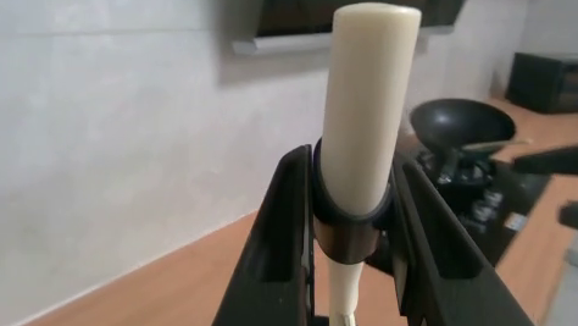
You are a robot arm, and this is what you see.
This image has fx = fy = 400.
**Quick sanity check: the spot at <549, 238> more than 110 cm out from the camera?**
no

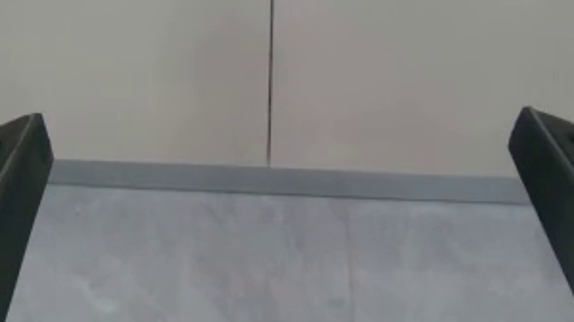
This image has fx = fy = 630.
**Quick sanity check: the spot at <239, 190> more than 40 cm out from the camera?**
yes

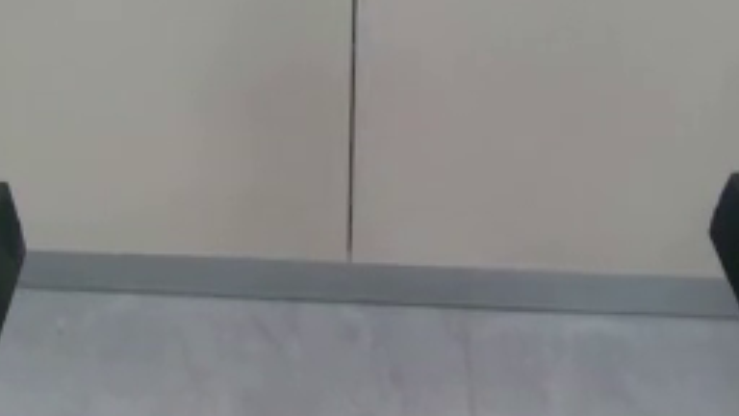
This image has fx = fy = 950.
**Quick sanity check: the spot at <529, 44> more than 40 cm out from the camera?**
yes

